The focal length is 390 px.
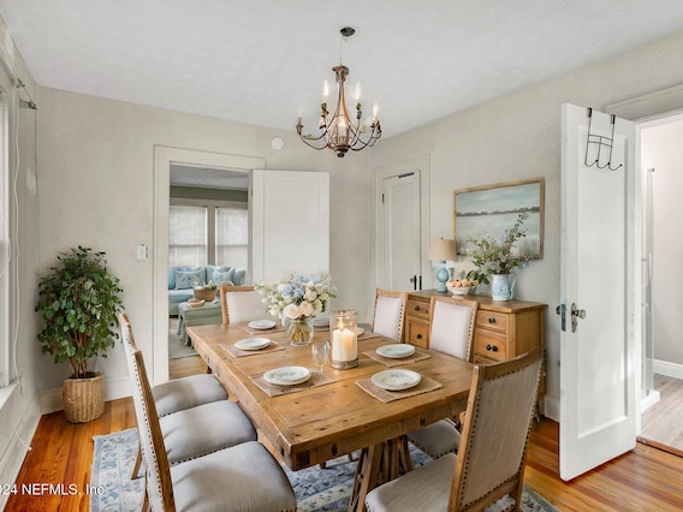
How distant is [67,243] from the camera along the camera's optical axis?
3334 millimetres

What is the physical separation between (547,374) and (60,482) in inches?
127

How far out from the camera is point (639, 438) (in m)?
2.54

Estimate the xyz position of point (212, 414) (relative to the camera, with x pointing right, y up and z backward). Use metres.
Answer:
(-0.65, -0.80, -2.00)

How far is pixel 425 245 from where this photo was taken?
409 cm

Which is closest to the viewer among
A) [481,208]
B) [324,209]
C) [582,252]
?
[582,252]

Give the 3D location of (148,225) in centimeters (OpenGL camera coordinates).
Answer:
(-176, 28, -365)

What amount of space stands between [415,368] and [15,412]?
245cm

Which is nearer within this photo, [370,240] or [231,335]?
[231,335]

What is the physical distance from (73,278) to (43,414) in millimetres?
1104

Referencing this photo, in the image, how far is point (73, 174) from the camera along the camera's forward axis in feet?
11.0

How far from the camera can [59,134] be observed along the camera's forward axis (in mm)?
3298

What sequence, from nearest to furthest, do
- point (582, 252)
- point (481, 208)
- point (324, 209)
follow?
point (582, 252)
point (481, 208)
point (324, 209)

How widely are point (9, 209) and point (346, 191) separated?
124 inches

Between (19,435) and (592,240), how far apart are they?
3.71 m

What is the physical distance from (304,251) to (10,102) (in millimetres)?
2583

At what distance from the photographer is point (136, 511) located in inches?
77.3

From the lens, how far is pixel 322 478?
7.26 feet

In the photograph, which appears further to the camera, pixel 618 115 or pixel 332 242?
pixel 332 242

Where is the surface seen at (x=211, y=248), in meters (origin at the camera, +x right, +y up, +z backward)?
(-2.72, 0.16, -8.29)

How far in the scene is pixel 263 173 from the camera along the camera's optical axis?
4.12 metres

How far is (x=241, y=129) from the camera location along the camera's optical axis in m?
4.08

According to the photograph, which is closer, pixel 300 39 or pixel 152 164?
pixel 300 39
